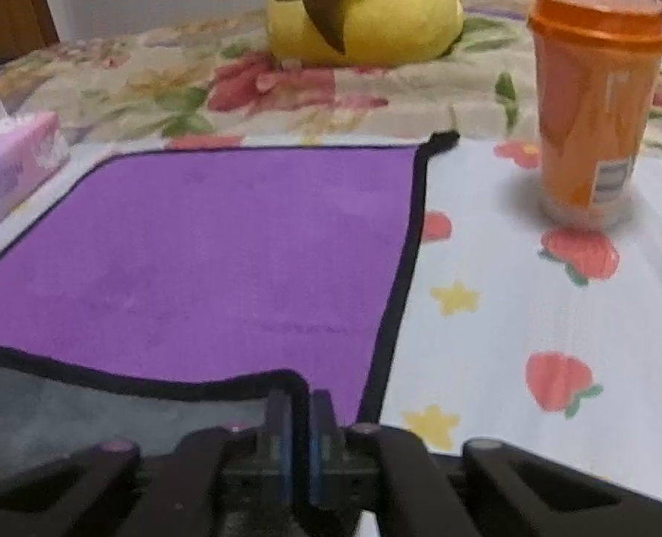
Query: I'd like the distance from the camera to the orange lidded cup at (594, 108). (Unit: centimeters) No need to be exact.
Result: about 25 centimeters
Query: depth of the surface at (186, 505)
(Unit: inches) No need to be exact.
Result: about 3 inches
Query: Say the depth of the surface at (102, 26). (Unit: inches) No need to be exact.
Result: about 67 inches
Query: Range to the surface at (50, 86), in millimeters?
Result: about 740 millimeters
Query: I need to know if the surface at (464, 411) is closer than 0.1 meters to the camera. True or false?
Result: false
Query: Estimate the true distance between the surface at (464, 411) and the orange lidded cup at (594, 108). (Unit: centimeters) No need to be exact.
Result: about 17 centimeters
